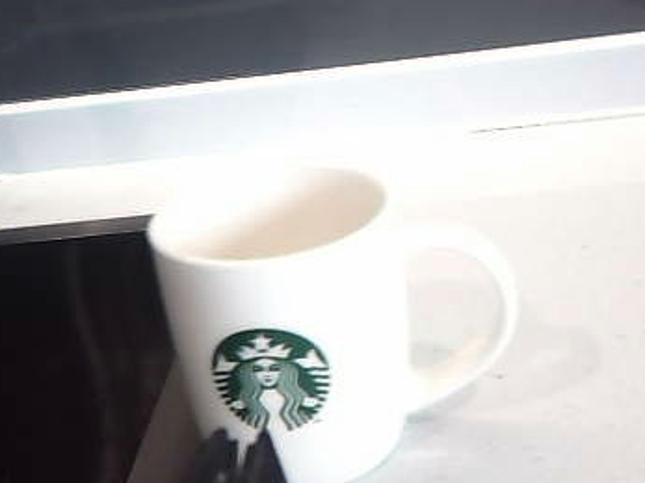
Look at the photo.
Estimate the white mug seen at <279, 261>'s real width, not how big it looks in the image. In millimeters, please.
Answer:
97
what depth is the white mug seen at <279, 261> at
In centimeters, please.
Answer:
26
